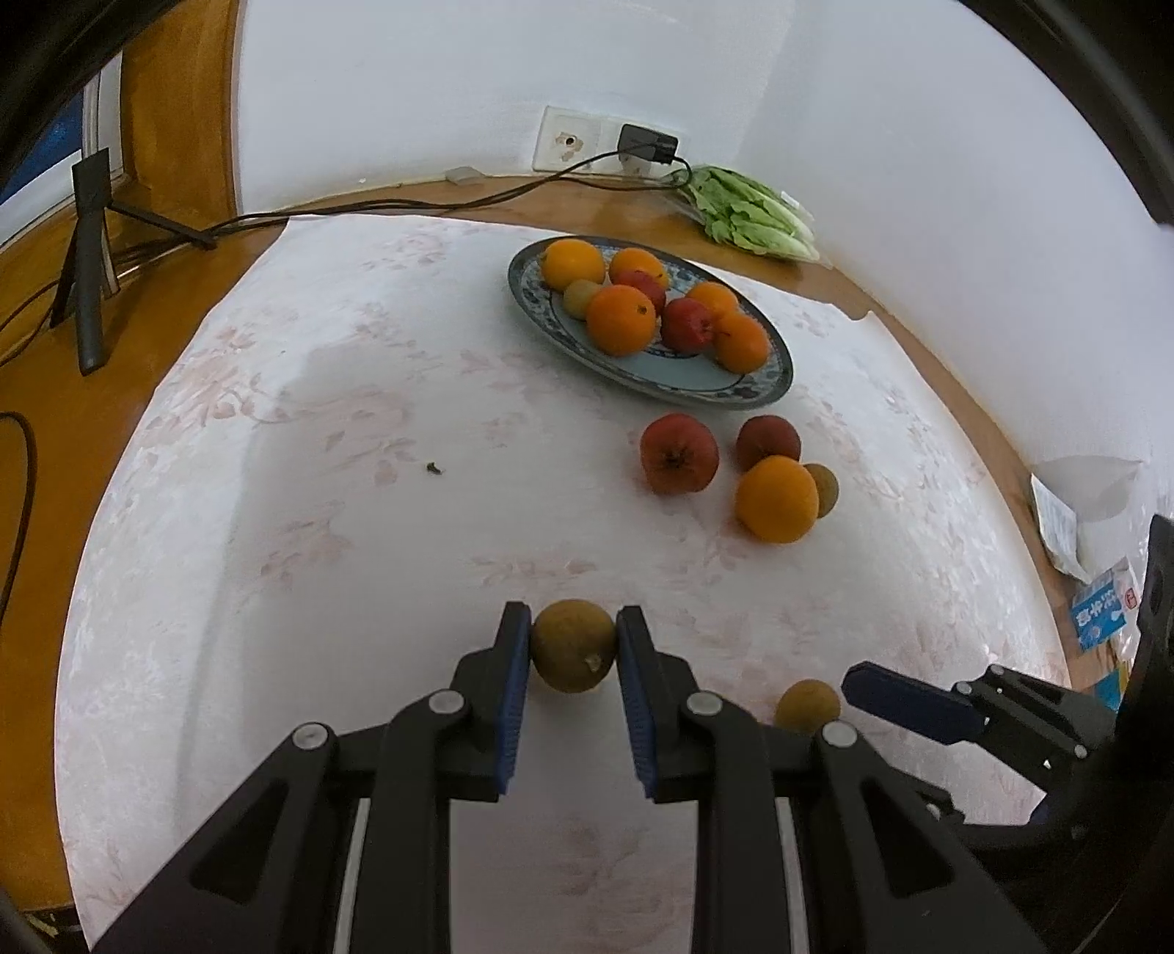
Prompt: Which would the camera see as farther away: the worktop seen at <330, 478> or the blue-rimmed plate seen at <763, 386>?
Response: From the camera's viewpoint, the farther of the worktop seen at <330, 478> and the blue-rimmed plate seen at <763, 386> is the blue-rimmed plate.

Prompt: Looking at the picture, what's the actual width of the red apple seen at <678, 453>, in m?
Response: The physical width of the red apple seen at <678, 453> comes out to 0.03 m.

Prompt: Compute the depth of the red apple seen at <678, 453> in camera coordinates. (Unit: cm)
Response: Seen from the camera, the red apple seen at <678, 453> lies at a depth of 16 cm.

